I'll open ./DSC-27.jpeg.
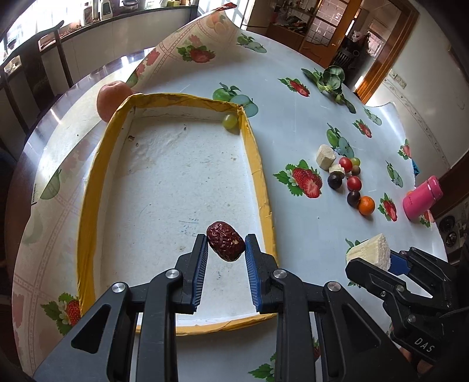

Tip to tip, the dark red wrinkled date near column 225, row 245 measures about 0.03 m.
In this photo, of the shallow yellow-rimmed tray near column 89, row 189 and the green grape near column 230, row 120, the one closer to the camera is the shallow yellow-rimmed tray.
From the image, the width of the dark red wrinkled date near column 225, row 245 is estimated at 0.02 m.
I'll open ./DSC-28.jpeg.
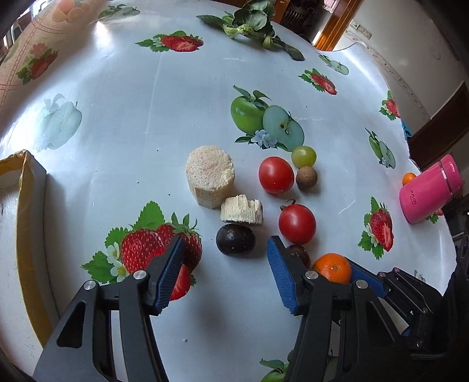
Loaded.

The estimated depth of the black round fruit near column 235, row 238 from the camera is 0.11 m.
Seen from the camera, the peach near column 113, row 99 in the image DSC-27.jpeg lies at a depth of 0.21 m.
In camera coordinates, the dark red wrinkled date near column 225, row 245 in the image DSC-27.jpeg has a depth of 0.11 m.
